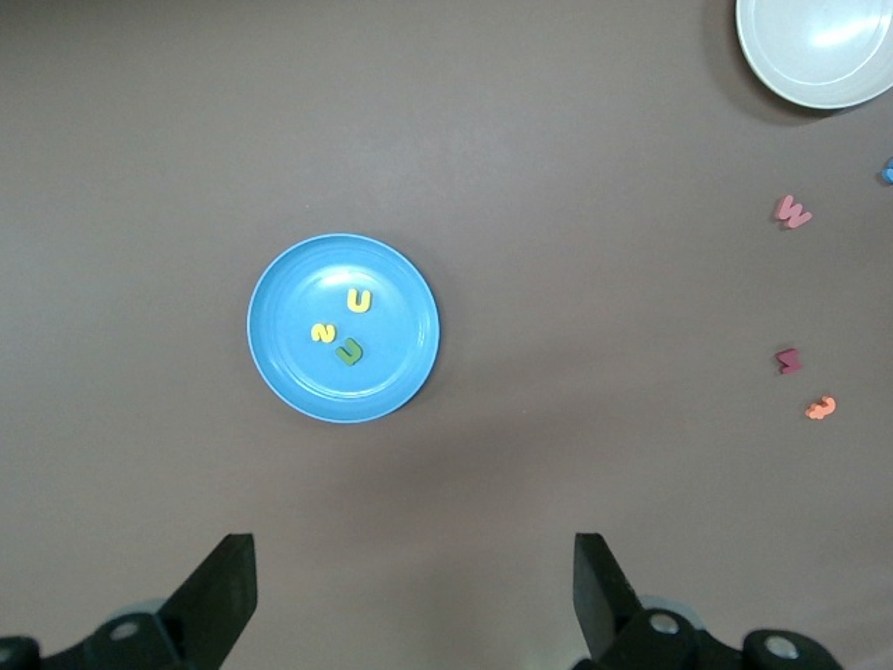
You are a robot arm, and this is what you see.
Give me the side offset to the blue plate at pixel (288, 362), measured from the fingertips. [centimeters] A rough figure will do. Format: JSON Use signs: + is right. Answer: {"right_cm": -16}
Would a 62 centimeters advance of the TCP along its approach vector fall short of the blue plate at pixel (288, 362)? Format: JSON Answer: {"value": false}
